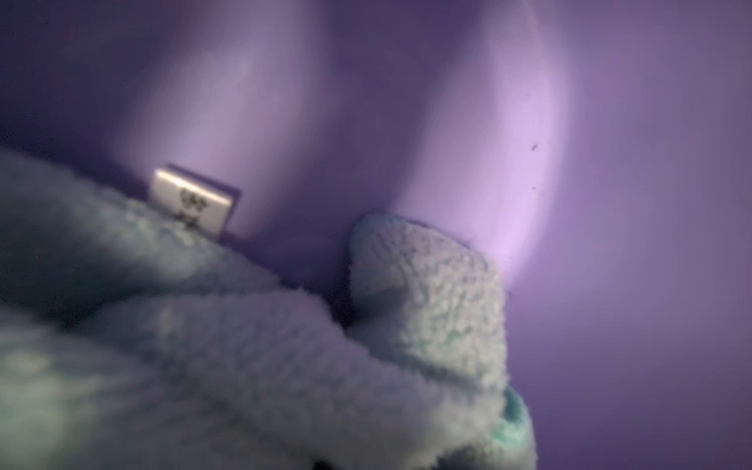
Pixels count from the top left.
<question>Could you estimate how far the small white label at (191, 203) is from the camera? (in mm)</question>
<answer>65 millimeters</answer>
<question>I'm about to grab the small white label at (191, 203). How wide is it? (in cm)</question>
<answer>1.0 centimeters</answer>
